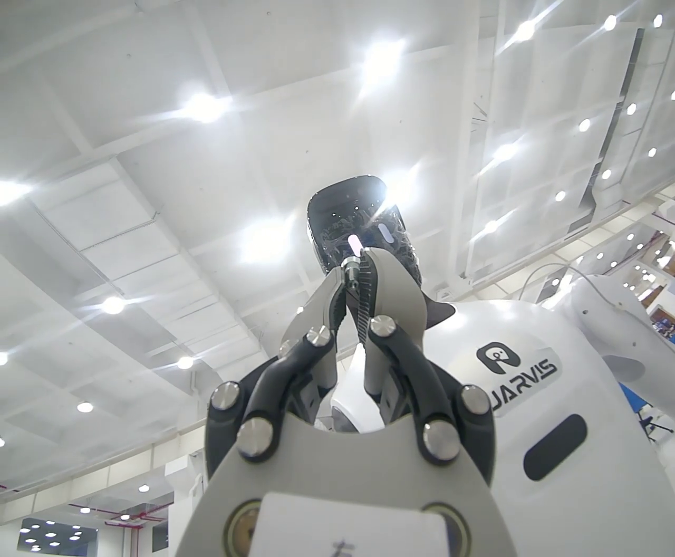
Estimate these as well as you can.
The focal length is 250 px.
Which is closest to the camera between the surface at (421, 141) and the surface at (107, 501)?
The surface at (421, 141), it seems.
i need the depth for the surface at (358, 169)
About 3.71 m.
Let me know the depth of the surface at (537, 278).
About 5.35 m from the camera.
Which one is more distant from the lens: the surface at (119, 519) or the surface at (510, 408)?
The surface at (119, 519), I'd say.
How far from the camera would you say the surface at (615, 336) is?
About 0.32 m.
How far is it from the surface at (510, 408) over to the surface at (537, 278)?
roughly 6.46 m
